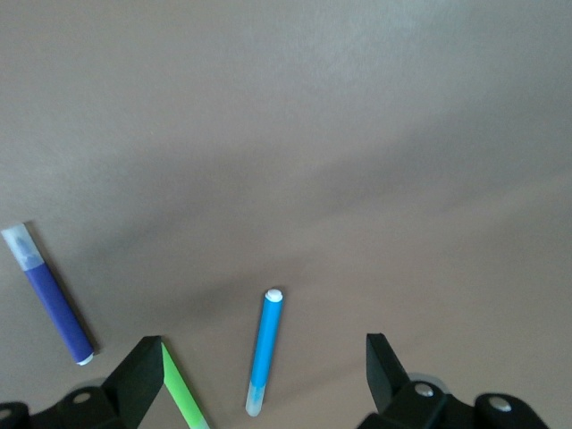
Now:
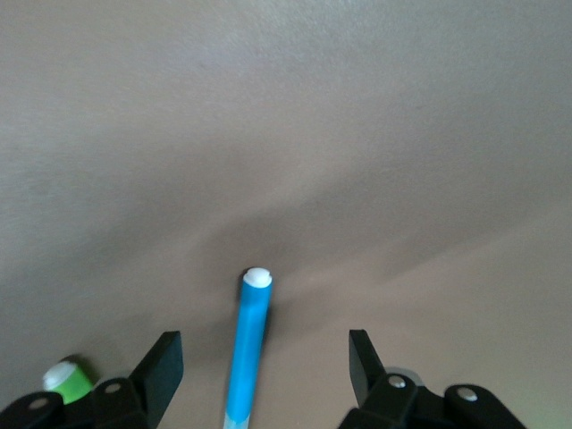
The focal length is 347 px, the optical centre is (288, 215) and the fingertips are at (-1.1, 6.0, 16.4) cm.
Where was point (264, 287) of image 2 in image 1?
[278, 301]
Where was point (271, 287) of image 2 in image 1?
[283, 300]
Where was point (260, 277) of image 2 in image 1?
[275, 295]
